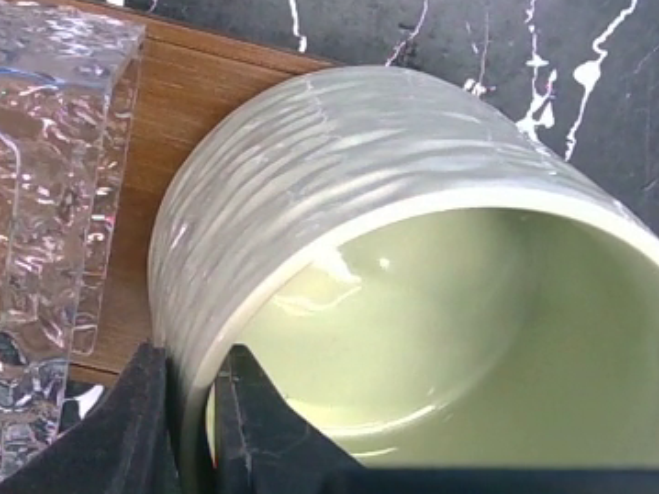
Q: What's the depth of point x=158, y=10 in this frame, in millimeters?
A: 210 mm
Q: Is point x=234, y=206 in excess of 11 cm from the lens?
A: yes
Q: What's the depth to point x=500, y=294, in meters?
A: 0.207 m
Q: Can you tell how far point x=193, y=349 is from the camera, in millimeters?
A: 124 mm
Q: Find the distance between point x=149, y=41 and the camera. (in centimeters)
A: 18.6 cm
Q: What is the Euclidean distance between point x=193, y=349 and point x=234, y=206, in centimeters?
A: 3.1 cm
